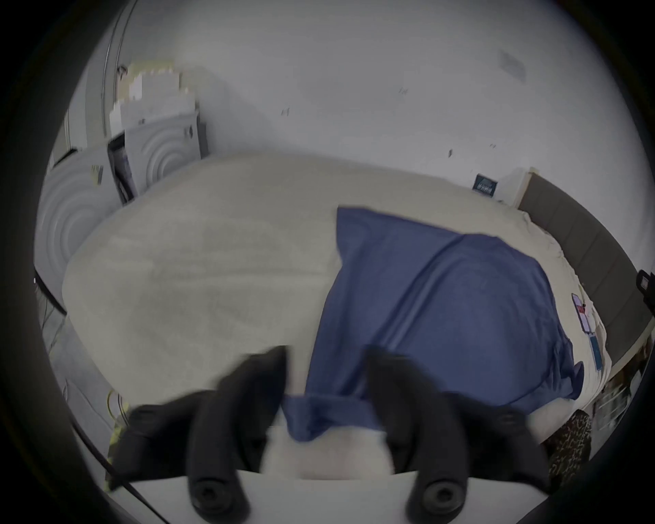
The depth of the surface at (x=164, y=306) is 22.3 centimetres.
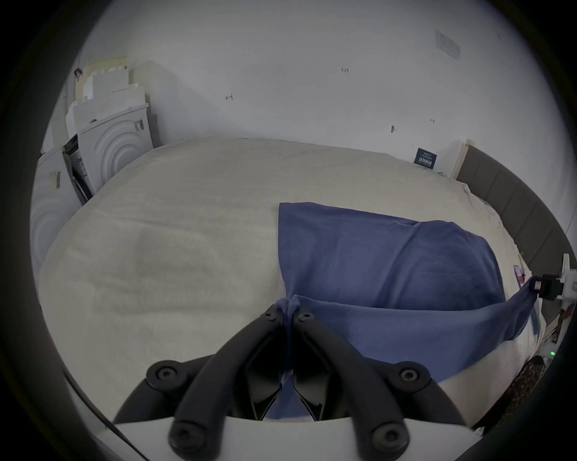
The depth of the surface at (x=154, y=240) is 26.7 centimetres.
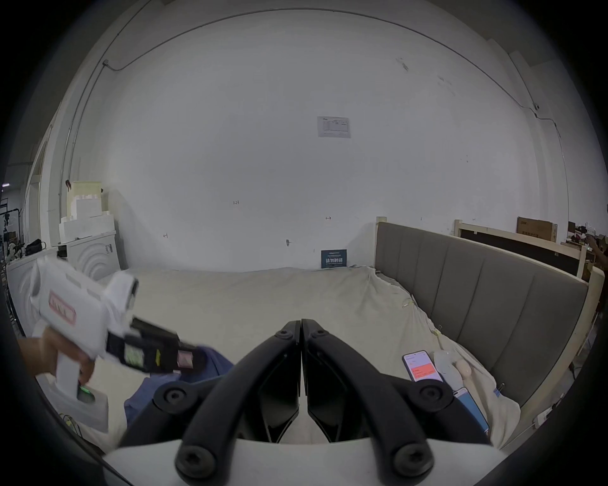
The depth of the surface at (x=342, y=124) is 100.4 centimetres.
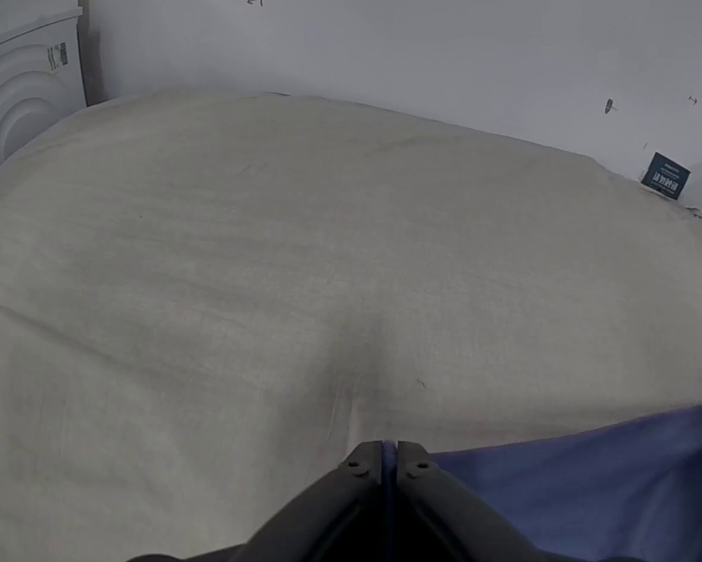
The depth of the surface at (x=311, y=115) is 64.4 centimetres.
